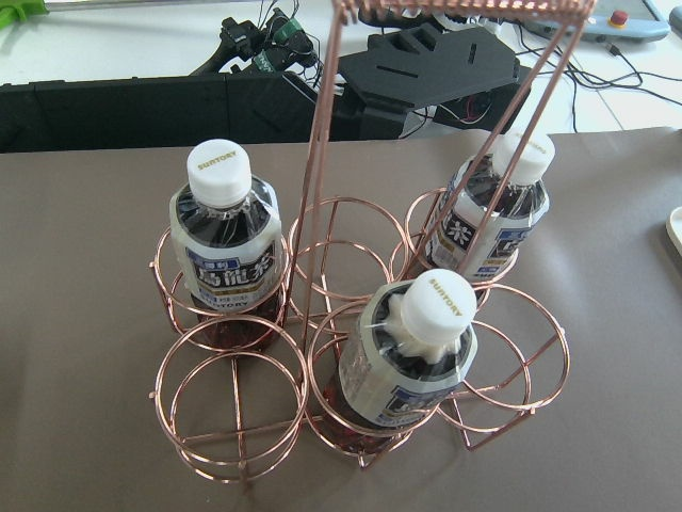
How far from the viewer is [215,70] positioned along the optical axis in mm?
677

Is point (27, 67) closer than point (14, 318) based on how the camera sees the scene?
No

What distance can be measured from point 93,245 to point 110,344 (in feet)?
0.33

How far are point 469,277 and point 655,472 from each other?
0.783ft

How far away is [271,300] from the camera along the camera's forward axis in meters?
0.34

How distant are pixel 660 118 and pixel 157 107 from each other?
81.7cm

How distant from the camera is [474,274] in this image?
0.35 metres

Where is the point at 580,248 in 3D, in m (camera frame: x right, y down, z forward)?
(0.254, -0.012, 0.528)

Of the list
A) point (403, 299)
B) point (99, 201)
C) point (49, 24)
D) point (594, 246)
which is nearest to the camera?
point (403, 299)

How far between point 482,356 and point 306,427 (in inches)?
6.66

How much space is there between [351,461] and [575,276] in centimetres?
29.8

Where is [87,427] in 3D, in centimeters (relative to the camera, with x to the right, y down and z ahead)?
(-18.8, 12.4, 36.6)

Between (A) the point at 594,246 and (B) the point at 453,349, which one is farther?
(A) the point at 594,246

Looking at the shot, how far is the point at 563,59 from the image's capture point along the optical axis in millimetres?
189

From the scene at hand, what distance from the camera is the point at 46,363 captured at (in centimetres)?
38.6

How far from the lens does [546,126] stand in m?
0.80

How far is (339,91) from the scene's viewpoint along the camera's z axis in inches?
26.99

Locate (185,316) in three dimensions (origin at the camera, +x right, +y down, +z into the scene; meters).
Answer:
(-0.133, 0.049, 0.423)

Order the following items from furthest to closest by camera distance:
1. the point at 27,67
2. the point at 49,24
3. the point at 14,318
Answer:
the point at 49,24 → the point at 27,67 → the point at 14,318

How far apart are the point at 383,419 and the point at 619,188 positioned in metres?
0.46

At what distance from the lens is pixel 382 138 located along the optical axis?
1.943 ft

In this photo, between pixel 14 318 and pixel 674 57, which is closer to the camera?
pixel 14 318

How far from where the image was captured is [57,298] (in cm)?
41.6
